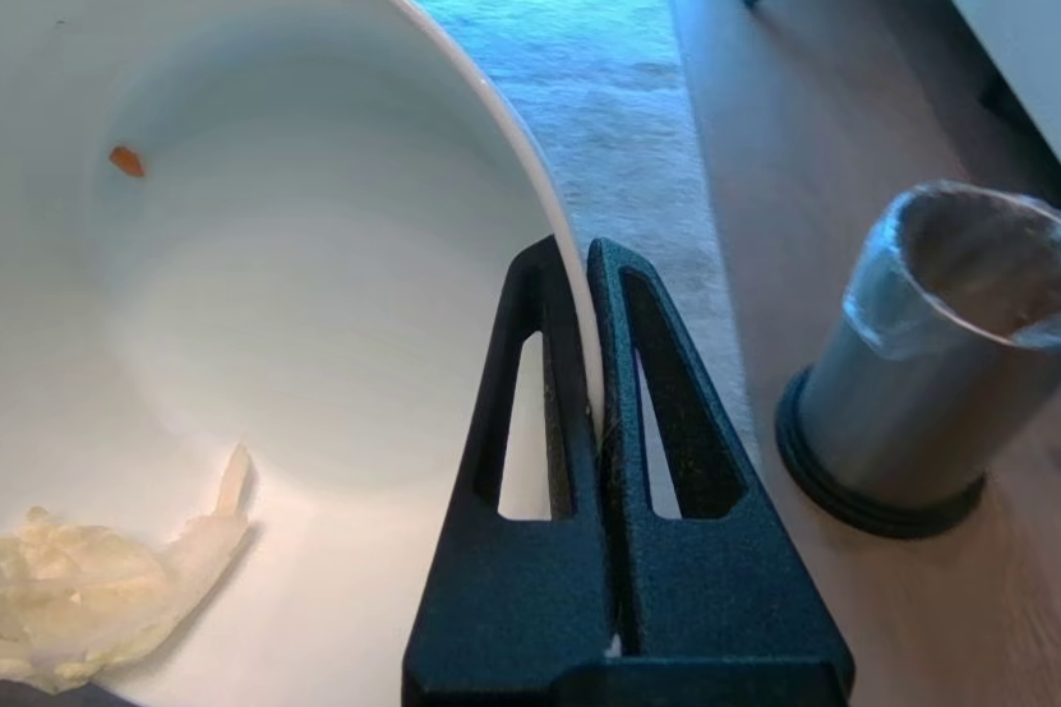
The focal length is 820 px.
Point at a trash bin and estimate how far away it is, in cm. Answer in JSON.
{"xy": [953, 354], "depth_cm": 67.2}
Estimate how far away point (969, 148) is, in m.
1.337
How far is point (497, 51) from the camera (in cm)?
143.0
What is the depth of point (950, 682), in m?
0.764
